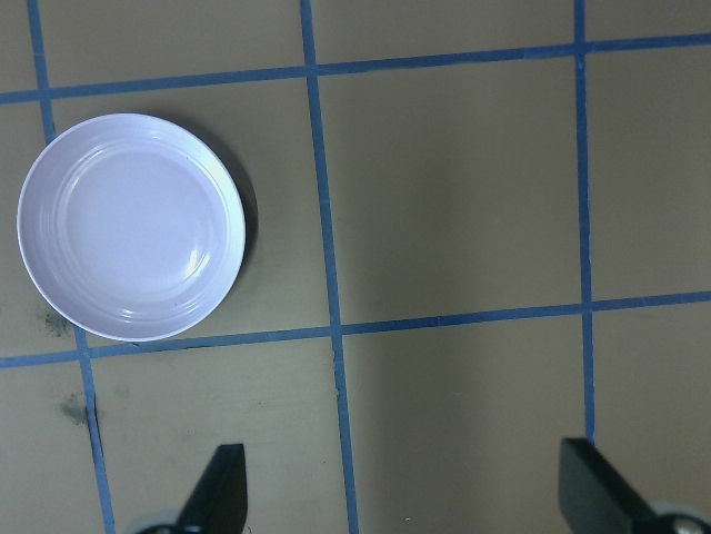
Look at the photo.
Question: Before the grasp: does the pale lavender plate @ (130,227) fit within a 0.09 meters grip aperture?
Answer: No

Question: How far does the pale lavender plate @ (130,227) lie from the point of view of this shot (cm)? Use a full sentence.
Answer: Measured from the camera, the pale lavender plate @ (130,227) is 47.3 centimeters away.

